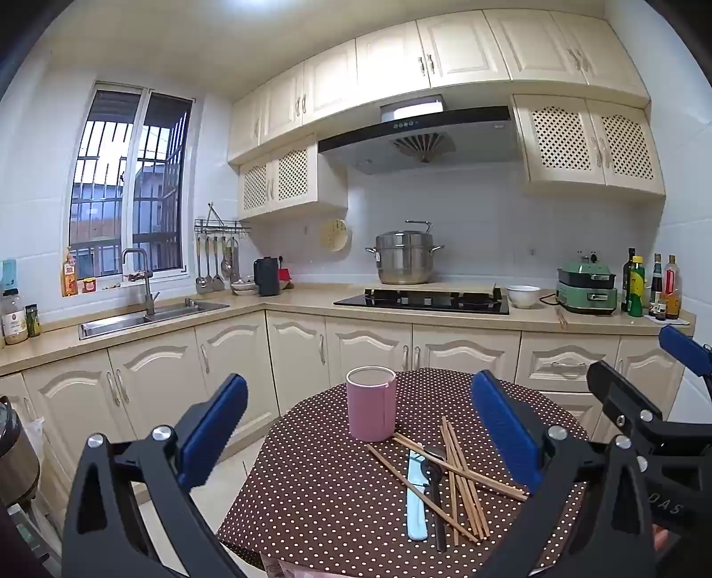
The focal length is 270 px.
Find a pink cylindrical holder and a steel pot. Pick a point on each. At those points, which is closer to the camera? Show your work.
Pink cylindrical holder: at (372, 403), depth ~ 39.9 cm
Steel pot: at (404, 258), depth ~ 121.1 cm
Compare the depths: 39.9 < 121.1
Closer: pink cylindrical holder
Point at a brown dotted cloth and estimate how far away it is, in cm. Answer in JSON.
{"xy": [321, 480], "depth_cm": 31.7}
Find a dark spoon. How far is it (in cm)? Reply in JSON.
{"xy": [434, 485], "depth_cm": 29.4}
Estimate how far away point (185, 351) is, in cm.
99.3
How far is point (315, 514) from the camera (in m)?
0.254
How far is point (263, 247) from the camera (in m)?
2.052
